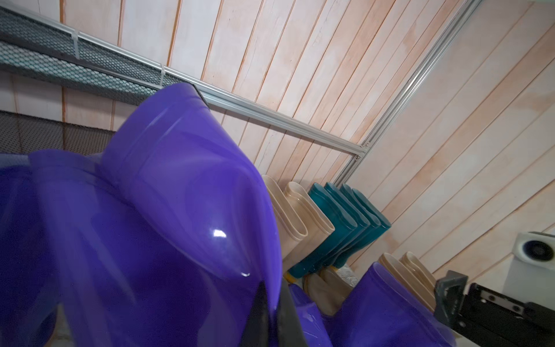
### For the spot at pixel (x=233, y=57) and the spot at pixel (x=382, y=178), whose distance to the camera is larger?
the spot at pixel (x=382, y=178)

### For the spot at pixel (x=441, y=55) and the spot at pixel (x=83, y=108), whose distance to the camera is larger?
the spot at pixel (x=441, y=55)

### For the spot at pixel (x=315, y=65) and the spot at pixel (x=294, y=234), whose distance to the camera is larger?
the spot at pixel (x=315, y=65)

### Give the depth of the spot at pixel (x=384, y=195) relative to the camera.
780 mm

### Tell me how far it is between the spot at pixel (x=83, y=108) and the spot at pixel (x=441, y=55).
1017 mm

